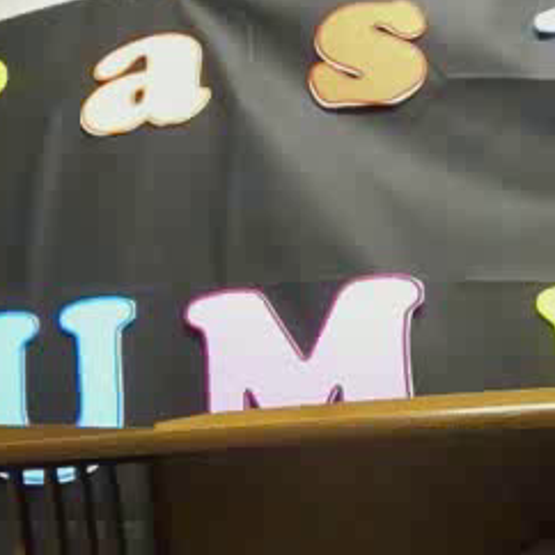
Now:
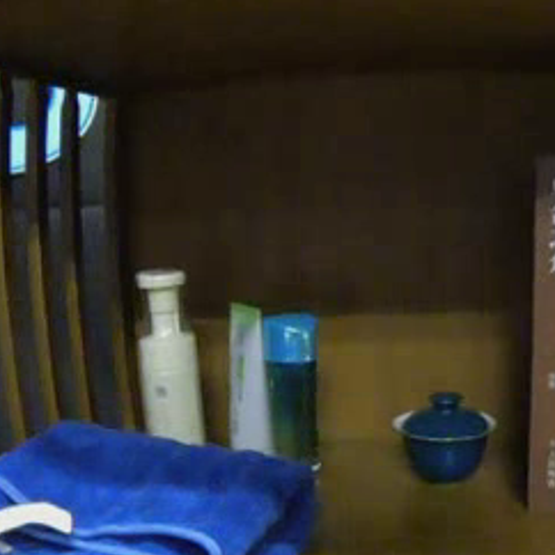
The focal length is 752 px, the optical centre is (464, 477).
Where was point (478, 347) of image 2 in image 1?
out of view
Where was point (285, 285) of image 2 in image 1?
out of view
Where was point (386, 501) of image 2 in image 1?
out of view
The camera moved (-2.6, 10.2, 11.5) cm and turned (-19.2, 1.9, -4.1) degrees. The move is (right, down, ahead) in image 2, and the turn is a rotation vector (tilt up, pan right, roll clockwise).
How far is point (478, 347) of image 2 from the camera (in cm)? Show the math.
Match in image 1: out of view, so can't triangulate
Depth: about 60.9 cm
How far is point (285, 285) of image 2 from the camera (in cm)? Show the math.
Match in image 1: out of view, so can't triangulate
Depth: about 58.8 cm
